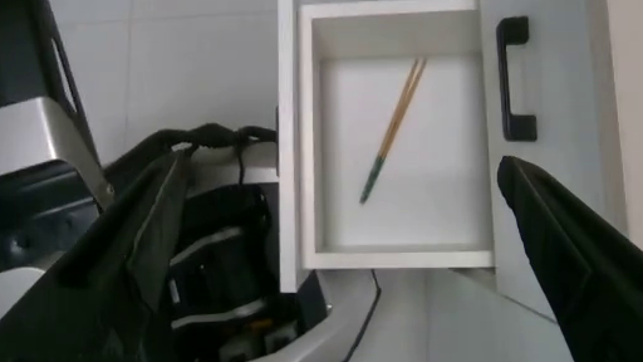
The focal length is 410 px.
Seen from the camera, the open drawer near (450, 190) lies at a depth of 61.6 cm.
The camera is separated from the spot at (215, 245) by 85.1 cm.
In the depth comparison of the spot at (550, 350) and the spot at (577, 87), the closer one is the spot at (577, 87).
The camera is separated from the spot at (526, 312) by 36.9 cm.
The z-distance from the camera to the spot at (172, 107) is 109.8 cm.
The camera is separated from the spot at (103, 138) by 112.1 cm.
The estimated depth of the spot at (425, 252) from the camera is 50.2 cm.
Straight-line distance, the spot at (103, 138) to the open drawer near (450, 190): 94.8 cm.
